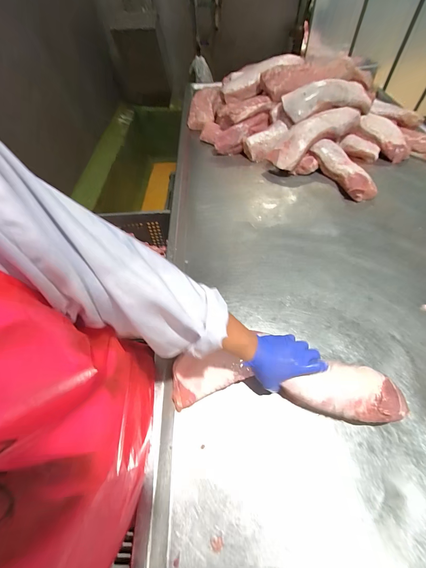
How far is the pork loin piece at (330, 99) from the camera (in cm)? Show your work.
Edge pixels: (281, 105), (367, 93)
True size: about 36.5 cm
Size in the image = sqrt((367 - 281)^2 + (105 - 93)^2) = 87 px
Focal length: about 240 px
Distance = focal length * true size / size in the image = 240 * 36.5 / 87 = 100.7 cm
